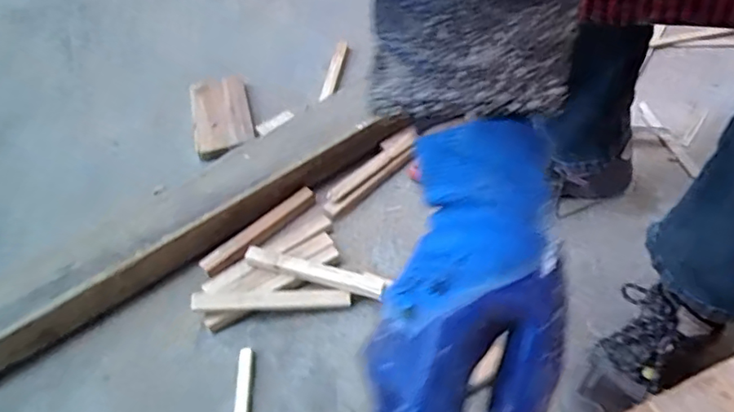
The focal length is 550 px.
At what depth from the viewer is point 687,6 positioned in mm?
400

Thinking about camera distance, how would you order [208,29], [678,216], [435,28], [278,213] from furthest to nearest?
1. [208,29]
2. [278,213]
3. [678,216]
4. [435,28]

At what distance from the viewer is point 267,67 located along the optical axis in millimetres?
994

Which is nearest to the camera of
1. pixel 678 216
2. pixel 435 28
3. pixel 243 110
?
pixel 435 28

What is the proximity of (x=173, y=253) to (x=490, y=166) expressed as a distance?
540mm

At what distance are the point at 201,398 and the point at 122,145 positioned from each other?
0.496m

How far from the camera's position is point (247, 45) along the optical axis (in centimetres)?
107.2

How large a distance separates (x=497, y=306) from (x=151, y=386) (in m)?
0.514

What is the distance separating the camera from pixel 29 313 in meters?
0.629

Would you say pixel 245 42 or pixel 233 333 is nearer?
pixel 233 333

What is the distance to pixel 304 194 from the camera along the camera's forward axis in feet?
2.538

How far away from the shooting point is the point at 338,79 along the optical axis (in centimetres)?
95.4

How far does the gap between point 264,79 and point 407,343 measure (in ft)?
2.651

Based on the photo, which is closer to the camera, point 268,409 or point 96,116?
point 268,409

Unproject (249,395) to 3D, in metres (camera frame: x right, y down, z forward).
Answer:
(-0.129, 0.208, 0.604)

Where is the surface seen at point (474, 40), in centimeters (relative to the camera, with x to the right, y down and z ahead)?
(5.0, -7.7, 25.4)

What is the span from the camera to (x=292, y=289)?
0.671m

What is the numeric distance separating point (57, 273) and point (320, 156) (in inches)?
14.09

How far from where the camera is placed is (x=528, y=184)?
0.251 m

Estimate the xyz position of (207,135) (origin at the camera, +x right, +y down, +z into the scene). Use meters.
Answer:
(-0.246, -0.109, 0.857)

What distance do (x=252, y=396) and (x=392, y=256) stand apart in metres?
0.244

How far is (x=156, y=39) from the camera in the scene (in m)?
1.103

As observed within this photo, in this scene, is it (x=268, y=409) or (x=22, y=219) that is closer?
(x=268, y=409)
